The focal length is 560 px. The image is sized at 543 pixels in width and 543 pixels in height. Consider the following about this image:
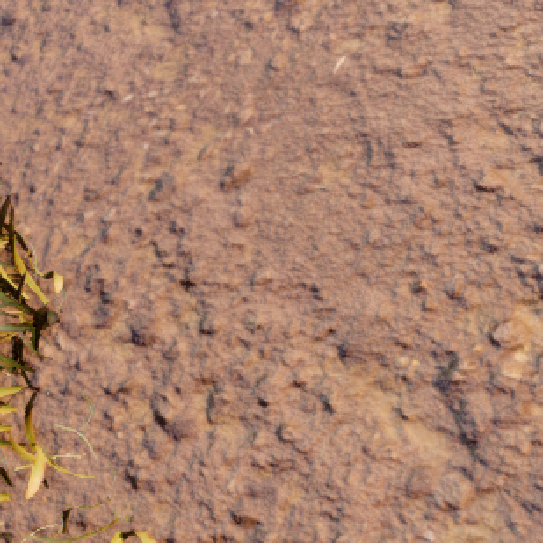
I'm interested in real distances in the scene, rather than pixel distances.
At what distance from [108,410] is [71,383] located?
45cm

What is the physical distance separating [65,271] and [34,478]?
199cm

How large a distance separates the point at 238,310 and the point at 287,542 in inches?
66.9

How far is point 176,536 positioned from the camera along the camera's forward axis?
3.38 m

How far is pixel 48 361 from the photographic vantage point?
452 cm

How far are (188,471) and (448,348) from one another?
6.16 feet

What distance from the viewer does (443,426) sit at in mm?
3238

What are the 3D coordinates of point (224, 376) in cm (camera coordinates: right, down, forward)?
(-33, 76, 390)

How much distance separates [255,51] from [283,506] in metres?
4.12

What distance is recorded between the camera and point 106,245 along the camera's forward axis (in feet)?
16.3

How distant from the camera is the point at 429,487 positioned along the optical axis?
3071 millimetres

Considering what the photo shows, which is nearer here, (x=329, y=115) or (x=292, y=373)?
(x=292, y=373)

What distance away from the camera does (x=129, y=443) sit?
3.86 metres

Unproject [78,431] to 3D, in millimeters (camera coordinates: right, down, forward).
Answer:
(-1438, 1206, 4053)

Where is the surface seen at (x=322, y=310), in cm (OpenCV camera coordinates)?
(36, 30, 393)

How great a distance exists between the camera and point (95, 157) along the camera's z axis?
18.5 ft

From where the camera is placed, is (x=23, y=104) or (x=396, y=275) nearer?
(x=396, y=275)

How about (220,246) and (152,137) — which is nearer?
(220,246)

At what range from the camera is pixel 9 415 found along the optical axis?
14.3 ft

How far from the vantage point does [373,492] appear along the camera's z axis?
3151mm

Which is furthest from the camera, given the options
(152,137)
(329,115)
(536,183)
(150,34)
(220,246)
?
(150,34)

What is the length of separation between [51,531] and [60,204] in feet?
9.85

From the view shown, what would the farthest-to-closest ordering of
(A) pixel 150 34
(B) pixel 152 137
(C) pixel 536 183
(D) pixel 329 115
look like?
(A) pixel 150 34
(B) pixel 152 137
(D) pixel 329 115
(C) pixel 536 183
